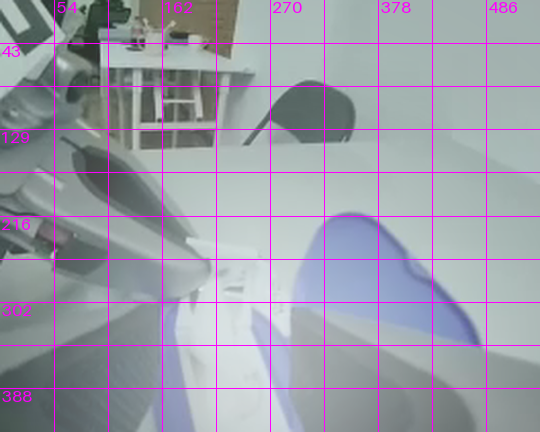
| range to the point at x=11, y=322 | 155 millimetres |
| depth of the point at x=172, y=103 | 1121 millimetres |
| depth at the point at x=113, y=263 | 123 millimetres |
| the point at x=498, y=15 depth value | 529 millimetres |
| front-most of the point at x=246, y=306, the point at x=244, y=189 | the point at x=246, y=306 |
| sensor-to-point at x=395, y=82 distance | 820 millimetres |
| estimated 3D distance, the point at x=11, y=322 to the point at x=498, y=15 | 926 millimetres |
